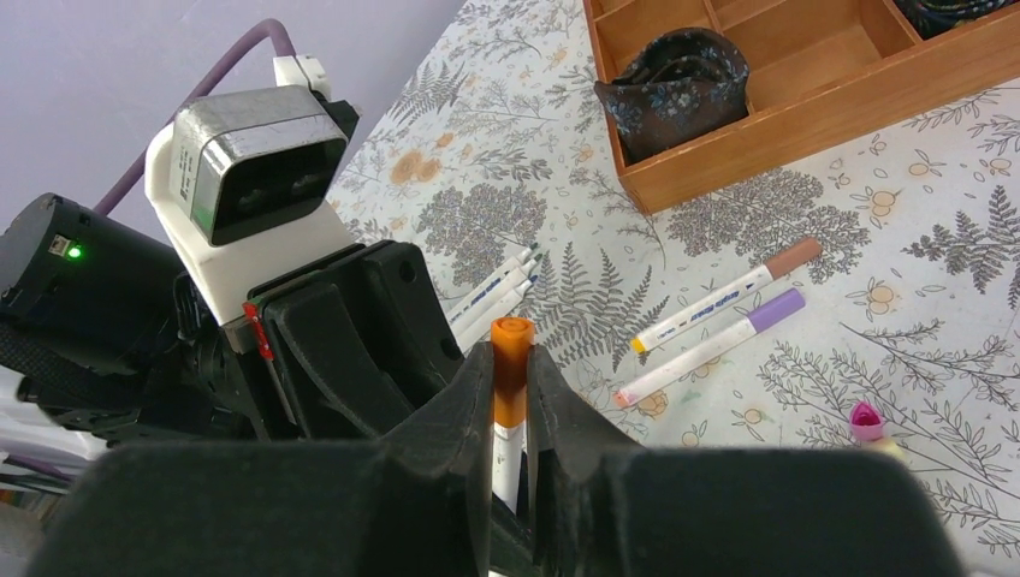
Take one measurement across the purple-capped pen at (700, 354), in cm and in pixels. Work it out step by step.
Physical span: about 12.0 cm
Opposite edges: (617, 403), (800, 296)
Span in pixels = sqrt((800 - 617)^2 + (403 - 296)^2) = 212 px
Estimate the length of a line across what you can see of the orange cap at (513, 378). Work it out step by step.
Physical span: about 3.3 cm
Opposite edges: (513, 317), (513, 426)
Span in pixels = 426 - 317 = 109 px
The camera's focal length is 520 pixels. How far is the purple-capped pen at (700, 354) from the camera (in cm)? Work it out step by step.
Distance = focal length * physical span / span in pixels = 520 * 12.0 / 212 = 29.4 cm
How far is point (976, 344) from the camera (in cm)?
24.5
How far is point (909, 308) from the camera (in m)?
0.265
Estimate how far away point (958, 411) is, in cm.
23.8
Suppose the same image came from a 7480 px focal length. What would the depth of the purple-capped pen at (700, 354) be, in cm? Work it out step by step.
Distance = focal length * physical span / span in pixels = 7480 * 12.0 / 212 = 423.4 cm
